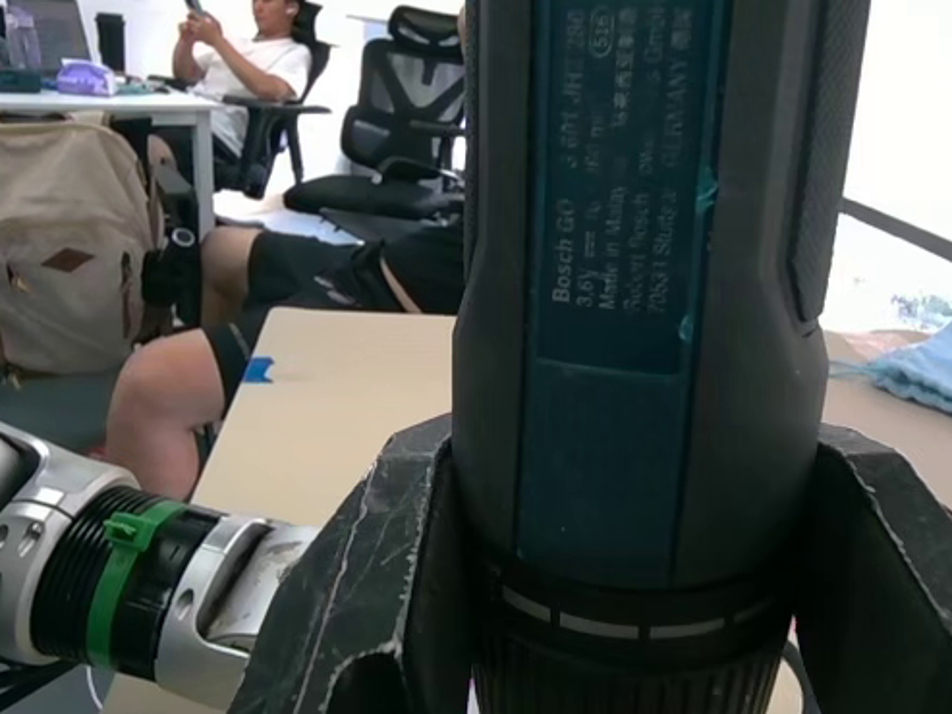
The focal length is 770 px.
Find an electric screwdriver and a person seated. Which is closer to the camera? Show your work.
Electric screwdriver: at (659, 141), depth ≈ 6.0 cm
Person seated: at (174, 388), depth ≈ 106.1 cm
Comparison: 6.0 < 106.1
Closer to the camera: electric screwdriver
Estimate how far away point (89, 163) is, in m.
1.116
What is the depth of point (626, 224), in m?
0.062
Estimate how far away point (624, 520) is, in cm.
6.9
